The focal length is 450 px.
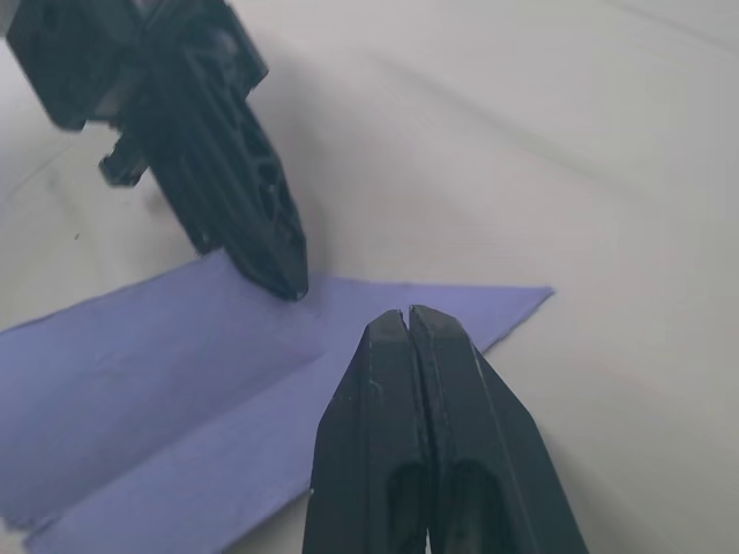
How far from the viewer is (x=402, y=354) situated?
0.073 metres

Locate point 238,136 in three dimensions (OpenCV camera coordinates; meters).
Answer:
(-0.036, -0.038, 0.126)

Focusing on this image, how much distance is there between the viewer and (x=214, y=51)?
12.9cm

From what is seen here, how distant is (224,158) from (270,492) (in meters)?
0.088

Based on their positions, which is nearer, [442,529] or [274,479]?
[442,529]

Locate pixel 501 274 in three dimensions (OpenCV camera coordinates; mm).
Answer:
(39, 0, 133)

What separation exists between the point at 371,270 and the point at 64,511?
0.102 metres

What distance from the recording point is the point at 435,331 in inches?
3.04

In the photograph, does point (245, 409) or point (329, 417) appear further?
point (245, 409)

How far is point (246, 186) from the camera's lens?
128mm

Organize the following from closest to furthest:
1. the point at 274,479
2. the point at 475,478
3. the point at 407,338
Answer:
the point at 475,478
the point at 407,338
the point at 274,479

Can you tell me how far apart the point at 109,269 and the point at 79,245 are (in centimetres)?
2.7

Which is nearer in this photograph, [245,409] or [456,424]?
[456,424]

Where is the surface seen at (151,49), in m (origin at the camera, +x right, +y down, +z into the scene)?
(-0.058, -0.060, 0.118)

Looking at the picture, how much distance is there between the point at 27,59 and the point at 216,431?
0.115m

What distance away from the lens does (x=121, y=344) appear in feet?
0.429

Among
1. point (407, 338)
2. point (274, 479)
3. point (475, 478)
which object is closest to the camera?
point (475, 478)

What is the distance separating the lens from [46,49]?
0.120m

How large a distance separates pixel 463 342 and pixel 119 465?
3.69 inches

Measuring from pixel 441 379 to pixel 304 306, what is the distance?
0.079m

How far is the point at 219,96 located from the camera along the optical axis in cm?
12.8

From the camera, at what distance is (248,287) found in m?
0.140

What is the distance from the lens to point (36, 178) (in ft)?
0.740
